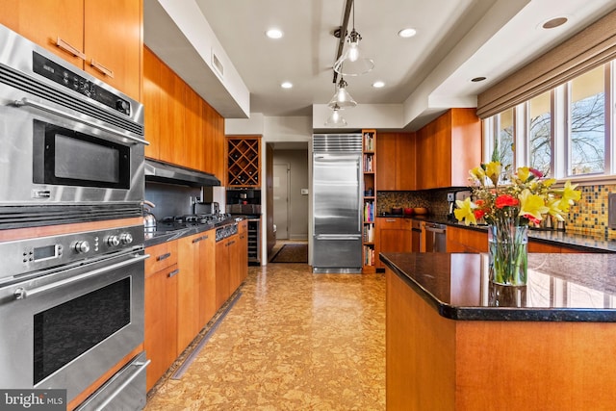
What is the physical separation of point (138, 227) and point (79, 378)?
0.62 m

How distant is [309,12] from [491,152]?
9.08 feet

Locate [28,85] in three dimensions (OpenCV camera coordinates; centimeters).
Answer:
(-80, -34, 86)

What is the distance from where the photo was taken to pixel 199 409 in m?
1.65

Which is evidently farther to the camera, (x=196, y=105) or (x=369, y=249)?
(x=369, y=249)

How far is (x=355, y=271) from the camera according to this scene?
4.81 meters

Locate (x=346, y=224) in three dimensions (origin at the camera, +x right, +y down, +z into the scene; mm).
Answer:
(600, 304, 4773)

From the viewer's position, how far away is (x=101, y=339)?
1.18 meters

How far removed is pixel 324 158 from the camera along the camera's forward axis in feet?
15.6

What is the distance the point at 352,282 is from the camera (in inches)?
167

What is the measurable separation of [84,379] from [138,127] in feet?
3.38

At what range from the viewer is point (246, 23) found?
8.65 feet

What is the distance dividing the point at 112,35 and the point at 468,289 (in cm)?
166

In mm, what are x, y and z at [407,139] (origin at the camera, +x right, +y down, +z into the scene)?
(1697, -1131, 5148)

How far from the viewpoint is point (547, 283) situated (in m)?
0.93

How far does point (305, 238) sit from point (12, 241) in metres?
7.86

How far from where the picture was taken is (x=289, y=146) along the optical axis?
24.3 feet

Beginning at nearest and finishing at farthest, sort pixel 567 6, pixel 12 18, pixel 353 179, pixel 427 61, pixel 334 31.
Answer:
pixel 12 18, pixel 567 6, pixel 334 31, pixel 427 61, pixel 353 179

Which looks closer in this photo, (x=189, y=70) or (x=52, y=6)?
(x=52, y=6)

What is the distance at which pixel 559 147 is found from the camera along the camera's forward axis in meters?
2.71

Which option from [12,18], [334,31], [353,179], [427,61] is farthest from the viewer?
[353,179]

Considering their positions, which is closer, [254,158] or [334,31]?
[334,31]

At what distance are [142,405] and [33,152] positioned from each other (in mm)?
1207
